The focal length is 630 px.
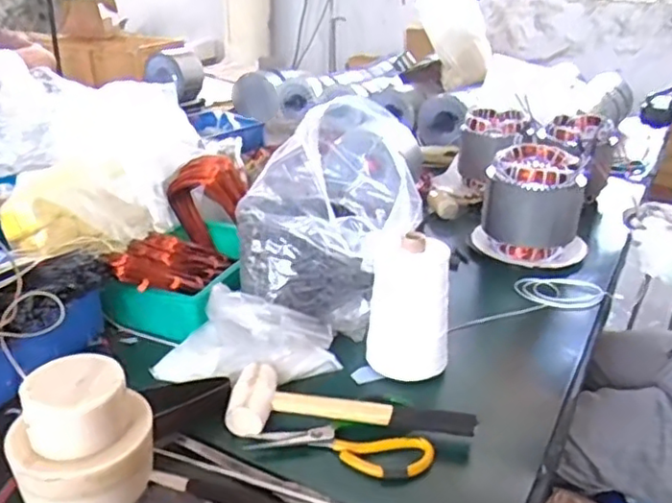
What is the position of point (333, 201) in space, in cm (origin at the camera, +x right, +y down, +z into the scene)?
(-0.4, -7.4, 92.4)

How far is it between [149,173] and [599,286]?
0.779 meters

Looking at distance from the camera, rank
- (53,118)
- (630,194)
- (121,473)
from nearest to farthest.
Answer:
(121,473) < (53,118) < (630,194)

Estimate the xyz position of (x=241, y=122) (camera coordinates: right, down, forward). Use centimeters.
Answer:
(-26.0, -35.5, 173.0)

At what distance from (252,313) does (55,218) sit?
1.232 feet

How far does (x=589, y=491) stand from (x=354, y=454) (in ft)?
2.098

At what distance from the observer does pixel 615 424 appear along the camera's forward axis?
1052mm

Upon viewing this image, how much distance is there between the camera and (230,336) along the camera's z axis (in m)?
0.768

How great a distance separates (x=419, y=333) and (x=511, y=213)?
0.418m

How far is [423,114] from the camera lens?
1.816 metres

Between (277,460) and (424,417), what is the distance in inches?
6.38

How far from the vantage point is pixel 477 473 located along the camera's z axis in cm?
65.8

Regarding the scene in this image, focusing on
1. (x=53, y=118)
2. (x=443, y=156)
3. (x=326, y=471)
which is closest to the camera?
(x=326, y=471)

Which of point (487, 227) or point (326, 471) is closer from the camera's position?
point (326, 471)

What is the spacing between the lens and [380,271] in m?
0.769

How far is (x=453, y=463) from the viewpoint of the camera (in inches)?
26.30

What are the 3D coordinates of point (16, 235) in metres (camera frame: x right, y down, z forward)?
(-0.471, -0.023, 0.929)

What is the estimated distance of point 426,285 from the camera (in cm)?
75.9

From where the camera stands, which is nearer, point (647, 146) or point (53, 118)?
point (53, 118)

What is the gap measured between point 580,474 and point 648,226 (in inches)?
17.25

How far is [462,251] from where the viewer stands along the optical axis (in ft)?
3.762

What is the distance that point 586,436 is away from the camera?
3.474ft

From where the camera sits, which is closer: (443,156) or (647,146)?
(443,156)
